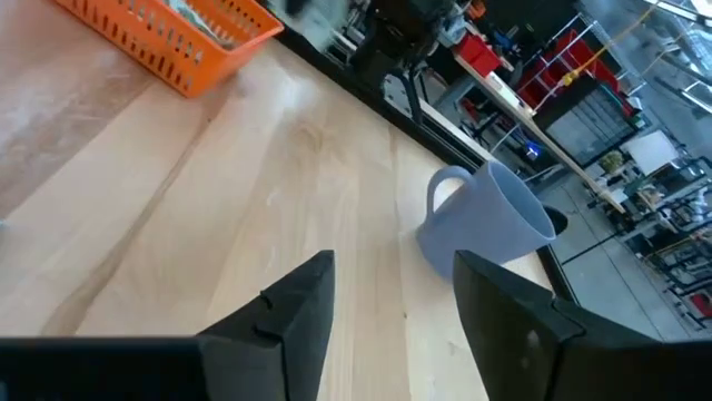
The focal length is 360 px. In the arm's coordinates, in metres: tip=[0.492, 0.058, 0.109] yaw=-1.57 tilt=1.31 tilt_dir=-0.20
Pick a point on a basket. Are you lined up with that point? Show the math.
Basket: at (159, 38)
Where the gripper would land, going straight down: (234, 395)
Offset right in the picture: about -0.127 m
Offset up in the picture: about 0.183 m
Picture right, in the arm's axes = (cos(yaw), sin(yaw)) = (cos(-1.57), sin(-1.57)) = (0.001, -1.000)
Picture up, in the arm's axes = (-sin(yaw), cos(yaw)) = (1.000, 0.001)
Move = offset right * picture right + offset up * picture up = -0.127 * (0.001, -1.000) + 0.183 * (1.000, 0.001) = (0.183, 0.127) m
Target = tip + move = (0.492, 0.058) + (0.183, 0.127) = (0.675, 0.185) m
Distance to move = sqrt(0.183^2 + 0.127^2) = 0.223 m
Lined up (within 0.02 m)? 0.223 >= 0.02, so no
